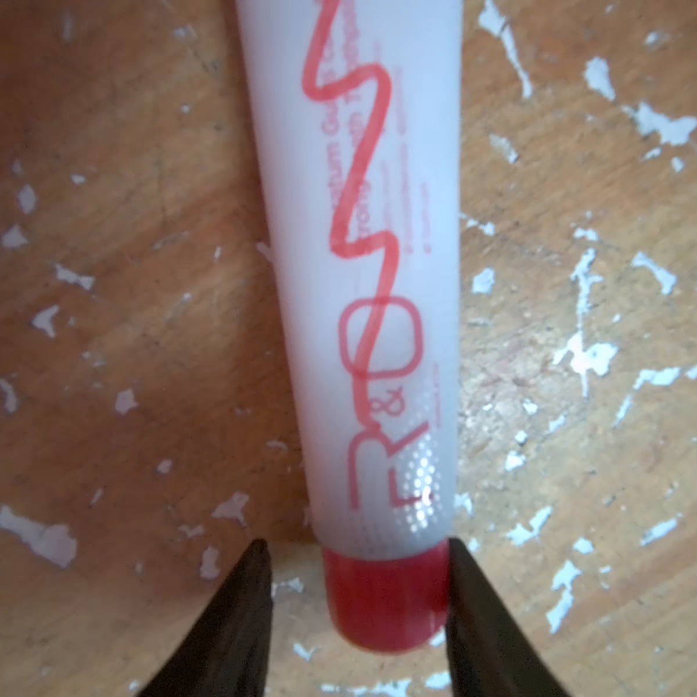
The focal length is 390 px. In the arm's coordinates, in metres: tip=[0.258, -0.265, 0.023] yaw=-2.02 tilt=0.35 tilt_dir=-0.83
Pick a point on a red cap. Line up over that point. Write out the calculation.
Red cap: pixel (385, 597)
Spot straight below the gripper: (351, 560)
Error right in the picture ≈ 0.005 m
Error up in the picture ≈ 0.003 m
Picture right, in the arm's axes = (cos(yaw), sin(yaw)) = (cos(-2.02), sin(-2.02)) = (-0.434, -0.901)
Picture up, in the arm's axes = (-sin(yaw), cos(yaw)) = (0.901, -0.434)
Move = error right · picture right + error up · picture up = 0.005 · (-0.434, -0.901) + 0.003 · (0.901, -0.434) = (0.001, -0.006) m
New position = tip + move = (0.258, -0.265) + (0.001, -0.006) = (0.259, -0.271) m
Length of the move = √(0.001² + (-0.006)²) = 0.006 m
Lined up to begin with (within 0.02 m)? 0.006 < 0.02, so yes
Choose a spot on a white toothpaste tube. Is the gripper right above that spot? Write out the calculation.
White toothpaste tube: pixel (370, 271)
Spot straight below the gripper: (351, 560)
Error right in the picture ≈ 0.001 m
Error up in the picture ≈ 0.065 m
Picture right, in the arm's axes = (cos(yaw), sin(yaw)) = (cos(-2.02), sin(-2.02)) = (-0.434, -0.901)
Picture up, in the arm's axes = (-sin(yaw), cos(yaw)) = (0.901, -0.434)
Move = error right · picture right + error up · picture up = 0.001 · (-0.434, -0.901) + 0.065 · (0.901, -0.434) = (0.058, -0.029) m
New position = tip + move = (0.258, -0.265) + (0.058, -0.029) = (0.316, -0.294) m
Length of the move = √(0.058² + (-0.029)²) = 0.065 m
Lined up (within 0.02 m)? 0.065 ≥ 0.02, so no
